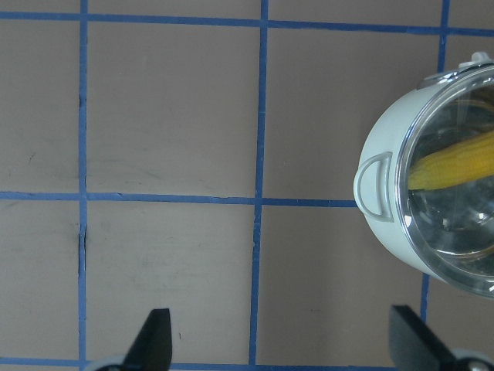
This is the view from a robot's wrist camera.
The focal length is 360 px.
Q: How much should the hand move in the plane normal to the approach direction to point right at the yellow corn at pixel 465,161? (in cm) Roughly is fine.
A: In gripper coordinates, pointing the fingers straight at the yellow corn at pixel 465,161 calls for a shift of 23 cm to the right and 6 cm up.
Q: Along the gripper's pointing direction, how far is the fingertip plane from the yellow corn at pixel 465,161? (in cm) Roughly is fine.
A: 24 cm forward.
